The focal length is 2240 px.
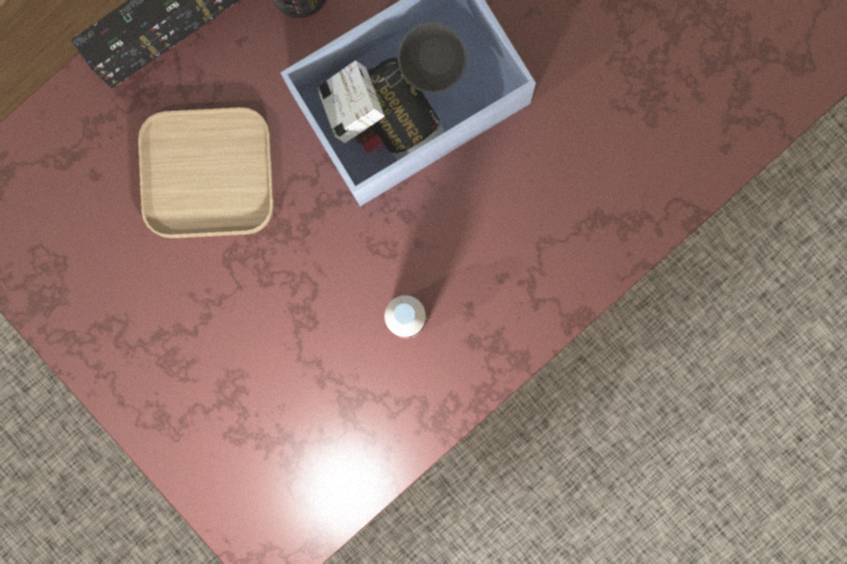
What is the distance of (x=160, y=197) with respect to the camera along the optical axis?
3.382 m

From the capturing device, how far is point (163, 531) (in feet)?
13.631

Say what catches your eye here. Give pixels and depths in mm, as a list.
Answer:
- box (350, 101): 3191 mm
- bottle (405, 316): 3184 mm

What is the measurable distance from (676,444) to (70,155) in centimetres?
135.1

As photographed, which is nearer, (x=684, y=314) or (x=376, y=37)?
(x=376, y=37)

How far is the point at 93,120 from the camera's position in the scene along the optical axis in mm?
3392

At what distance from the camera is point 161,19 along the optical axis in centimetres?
320.7

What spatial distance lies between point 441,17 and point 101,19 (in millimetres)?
521

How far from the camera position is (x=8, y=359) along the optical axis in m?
4.175

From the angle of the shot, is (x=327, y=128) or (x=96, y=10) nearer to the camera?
(x=327, y=128)

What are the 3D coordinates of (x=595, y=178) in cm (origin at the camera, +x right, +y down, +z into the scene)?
(25.8, -15.6, 337.8)

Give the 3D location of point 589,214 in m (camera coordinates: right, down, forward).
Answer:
(0.250, -0.102, 3.375)

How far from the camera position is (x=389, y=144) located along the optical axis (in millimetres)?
3262

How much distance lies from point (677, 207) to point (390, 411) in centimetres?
53.0

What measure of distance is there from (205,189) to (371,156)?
0.256 m

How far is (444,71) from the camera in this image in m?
3.246

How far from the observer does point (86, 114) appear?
3.393 m
